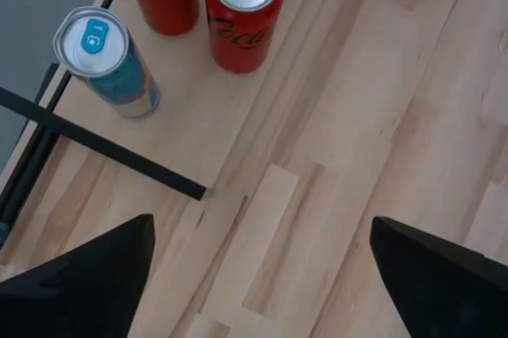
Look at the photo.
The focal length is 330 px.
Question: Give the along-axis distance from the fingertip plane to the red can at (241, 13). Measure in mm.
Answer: approximately 182 mm

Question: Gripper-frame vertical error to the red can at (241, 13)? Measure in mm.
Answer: up by 90 mm

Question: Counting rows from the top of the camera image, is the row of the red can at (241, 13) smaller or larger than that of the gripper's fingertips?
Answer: smaller

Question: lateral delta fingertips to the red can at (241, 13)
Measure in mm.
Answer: left by 11 mm

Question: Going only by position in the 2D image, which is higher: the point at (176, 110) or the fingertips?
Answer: the point at (176, 110)

